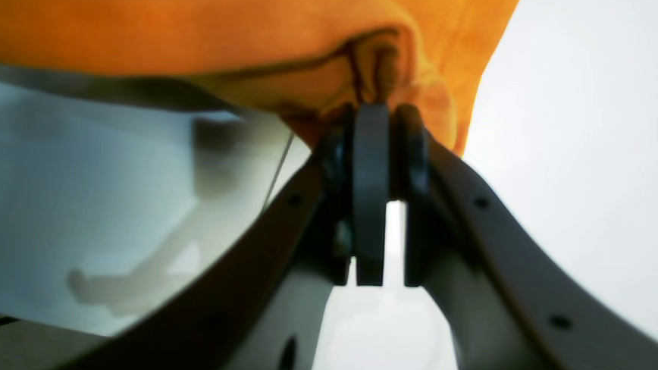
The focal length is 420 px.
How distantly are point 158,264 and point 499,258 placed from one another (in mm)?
160

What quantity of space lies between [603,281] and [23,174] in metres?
0.274

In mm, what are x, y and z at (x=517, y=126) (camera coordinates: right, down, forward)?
(86, -26, 178)

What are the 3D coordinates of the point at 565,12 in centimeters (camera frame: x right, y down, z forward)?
(10.0, -7.3, 16.2)

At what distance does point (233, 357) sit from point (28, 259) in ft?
0.556

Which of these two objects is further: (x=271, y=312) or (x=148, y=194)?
(x=148, y=194)

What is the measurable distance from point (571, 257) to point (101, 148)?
0.727 ft

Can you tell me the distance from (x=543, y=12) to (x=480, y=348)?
0.494 feet

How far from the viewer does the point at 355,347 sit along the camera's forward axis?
0.694ft

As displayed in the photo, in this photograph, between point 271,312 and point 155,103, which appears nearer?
point 271,312

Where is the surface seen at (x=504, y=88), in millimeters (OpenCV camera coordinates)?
(77, -42, 172)

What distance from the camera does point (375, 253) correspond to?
0.095 metres

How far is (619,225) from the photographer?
199 mm

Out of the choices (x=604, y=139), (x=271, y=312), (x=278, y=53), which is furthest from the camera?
(x=604, y=139)

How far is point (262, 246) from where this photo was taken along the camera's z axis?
0.074 meters

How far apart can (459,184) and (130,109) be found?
0.132 meters

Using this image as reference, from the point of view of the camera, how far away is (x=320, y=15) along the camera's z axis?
130 mm

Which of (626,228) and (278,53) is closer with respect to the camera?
(278,53)

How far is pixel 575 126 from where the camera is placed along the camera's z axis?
17.9 cm

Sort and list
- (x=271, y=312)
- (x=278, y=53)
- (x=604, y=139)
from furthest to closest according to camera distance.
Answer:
(x=604, y=139) > (x=278, y=53) > (x=271, y=312)

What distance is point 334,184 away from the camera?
0.307 feet

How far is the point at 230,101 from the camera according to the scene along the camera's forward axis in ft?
0.527

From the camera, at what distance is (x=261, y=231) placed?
0.256 ft
